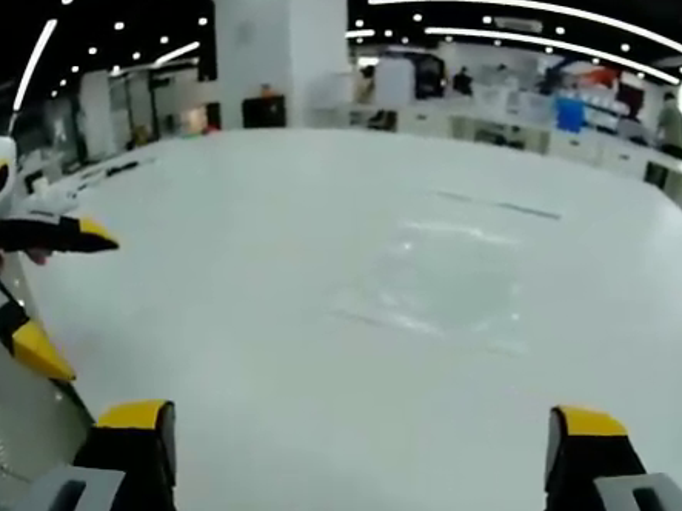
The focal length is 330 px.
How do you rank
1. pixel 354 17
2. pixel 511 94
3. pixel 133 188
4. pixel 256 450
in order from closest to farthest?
pixel 256 450 < pixel 133 188 < pixel 511 94 < pixel 354 17

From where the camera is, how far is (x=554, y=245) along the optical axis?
1.237 ft

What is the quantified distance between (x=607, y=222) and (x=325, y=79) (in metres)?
2.712

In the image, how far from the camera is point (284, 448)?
175 millimetres

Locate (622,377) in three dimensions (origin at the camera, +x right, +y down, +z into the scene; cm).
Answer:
(23.2, 10.5, 18.0)

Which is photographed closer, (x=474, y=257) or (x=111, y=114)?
(x=474, y=257)

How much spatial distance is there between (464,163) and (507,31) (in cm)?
562.3

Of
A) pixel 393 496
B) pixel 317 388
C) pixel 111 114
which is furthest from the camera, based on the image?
pixel 111 114

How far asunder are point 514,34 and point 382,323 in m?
6.234

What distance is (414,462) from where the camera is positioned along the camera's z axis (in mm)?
163

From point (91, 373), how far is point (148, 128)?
616.5 cm

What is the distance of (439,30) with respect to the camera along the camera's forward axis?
454.5cm

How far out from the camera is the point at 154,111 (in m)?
4.791

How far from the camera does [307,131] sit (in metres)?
1.245

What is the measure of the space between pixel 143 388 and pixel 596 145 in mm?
2631

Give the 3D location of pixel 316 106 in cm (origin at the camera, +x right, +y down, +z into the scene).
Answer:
(-22.8, -130.3, 264.7)

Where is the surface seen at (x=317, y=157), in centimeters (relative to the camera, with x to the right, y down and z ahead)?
(-6.2, -25.5, 82.4)

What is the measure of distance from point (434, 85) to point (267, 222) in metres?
3.744

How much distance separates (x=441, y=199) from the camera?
0.528 metres

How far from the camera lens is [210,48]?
2.649 m

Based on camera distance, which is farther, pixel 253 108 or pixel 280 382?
pixel 253 108

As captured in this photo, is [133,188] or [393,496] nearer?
[393,496]

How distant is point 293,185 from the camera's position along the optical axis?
0.622 meters
